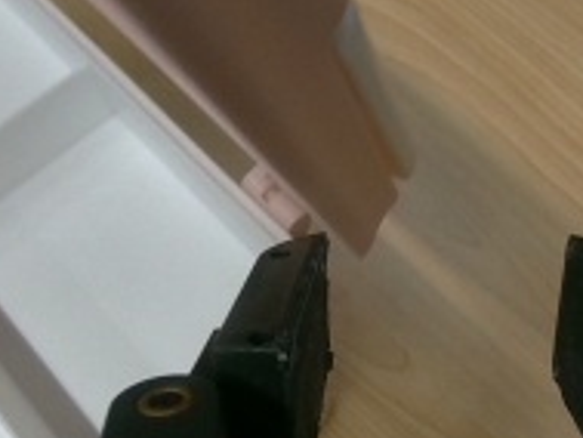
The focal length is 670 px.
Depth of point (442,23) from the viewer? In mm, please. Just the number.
358
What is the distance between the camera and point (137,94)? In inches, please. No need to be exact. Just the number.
8
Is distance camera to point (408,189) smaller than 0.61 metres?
yes
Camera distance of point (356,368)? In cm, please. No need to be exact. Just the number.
29
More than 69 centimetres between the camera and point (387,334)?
no
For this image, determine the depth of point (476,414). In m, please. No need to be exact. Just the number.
0.27
